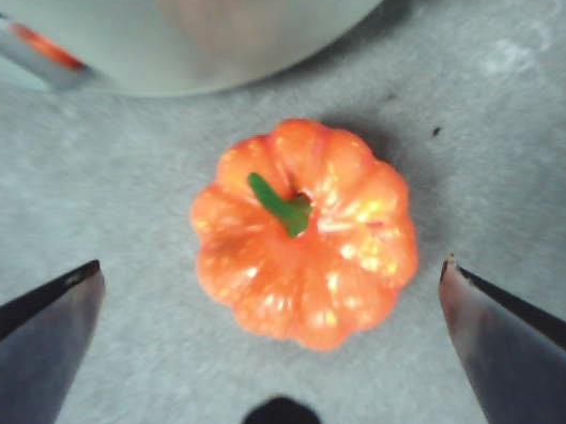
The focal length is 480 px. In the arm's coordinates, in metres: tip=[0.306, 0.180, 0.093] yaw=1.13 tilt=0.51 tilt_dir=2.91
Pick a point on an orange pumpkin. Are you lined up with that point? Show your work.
Orange pumpkin: pixel (302, 222)
Where the gripper would land: (281, 268)
Error right in the image ≈ 0.007 m
Error up in the image ≈ 0.015 m
Image right, in the arm's axes = (cos(yaw), sin(yaw)) = (cos(1.13), sin(1.13)) = (0.427, 0.904)
Image up, in the arm's axes = (-sin(yaw), cos(yaw)) = (-0.904, 0.427)
Move = error right × image right + error up × image up = 0.007 × (0.427, 0.904) + 0.015 × (-0.904, 0.427) = (-0.011, 0.013) m
New position = tip + move = (0.306, 0.180) + (-0.011, 0.013) = (0.295, 0.193) m
Distance to move = √((-0.011)² + 0.013²) = 0.017 m
Lined up (within 0.02 m)? 0.017 < 0.02, so yes
